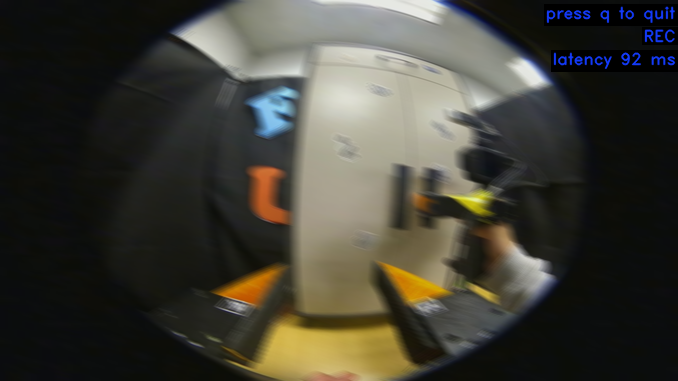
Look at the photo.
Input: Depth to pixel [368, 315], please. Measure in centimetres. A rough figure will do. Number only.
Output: 36
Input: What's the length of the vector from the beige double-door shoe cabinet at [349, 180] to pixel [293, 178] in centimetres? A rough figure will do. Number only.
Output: 11
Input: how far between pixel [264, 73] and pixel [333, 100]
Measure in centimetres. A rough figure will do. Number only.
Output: 89
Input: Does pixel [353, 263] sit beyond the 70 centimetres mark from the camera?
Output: No
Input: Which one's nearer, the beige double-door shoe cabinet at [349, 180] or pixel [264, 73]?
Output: beige double-door shoe cabinet at [349, 180]
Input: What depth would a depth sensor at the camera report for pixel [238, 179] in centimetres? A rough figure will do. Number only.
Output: 69
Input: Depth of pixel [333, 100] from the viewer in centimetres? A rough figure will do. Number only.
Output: 33
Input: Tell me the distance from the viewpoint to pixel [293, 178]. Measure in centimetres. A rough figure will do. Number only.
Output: 32
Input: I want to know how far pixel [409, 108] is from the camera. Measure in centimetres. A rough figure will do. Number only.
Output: 34
